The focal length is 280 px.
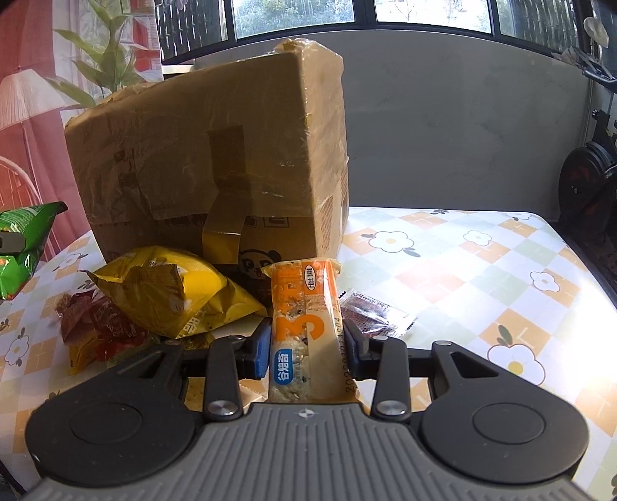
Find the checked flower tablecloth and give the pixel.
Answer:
[482, 270]

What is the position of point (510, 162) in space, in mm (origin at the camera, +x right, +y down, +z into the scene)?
(1098, -493, 1203)

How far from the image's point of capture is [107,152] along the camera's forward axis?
212 mm

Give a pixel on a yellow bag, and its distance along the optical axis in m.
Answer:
[174, 293], 0.163 m

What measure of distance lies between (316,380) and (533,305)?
24.8 cm

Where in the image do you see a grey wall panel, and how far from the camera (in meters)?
[463, 116], 1.148 meters

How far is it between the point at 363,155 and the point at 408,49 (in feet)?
1.981

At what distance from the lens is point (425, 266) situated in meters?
0.297

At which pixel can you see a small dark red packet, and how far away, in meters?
(370,312), 0.248 meters

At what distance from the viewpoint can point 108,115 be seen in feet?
0.618

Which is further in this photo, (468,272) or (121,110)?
(468,272)

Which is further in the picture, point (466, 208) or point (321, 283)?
point (466, 208)

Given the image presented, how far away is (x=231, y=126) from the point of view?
179mm

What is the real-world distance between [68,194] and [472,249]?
787 millimetres

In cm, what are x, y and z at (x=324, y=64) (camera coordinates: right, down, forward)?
(1.4, -15.2, 19.5)

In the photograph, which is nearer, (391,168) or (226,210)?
(226,210)

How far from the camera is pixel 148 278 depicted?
0.557 feet

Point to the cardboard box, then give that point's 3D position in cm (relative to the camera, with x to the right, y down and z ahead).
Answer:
(208,162), at (-7.2, -6.8, 19.7)

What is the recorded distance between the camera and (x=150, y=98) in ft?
0.565

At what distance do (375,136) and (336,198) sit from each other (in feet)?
3.867

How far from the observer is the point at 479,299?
0.789ft

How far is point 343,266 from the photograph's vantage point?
31.6 cm
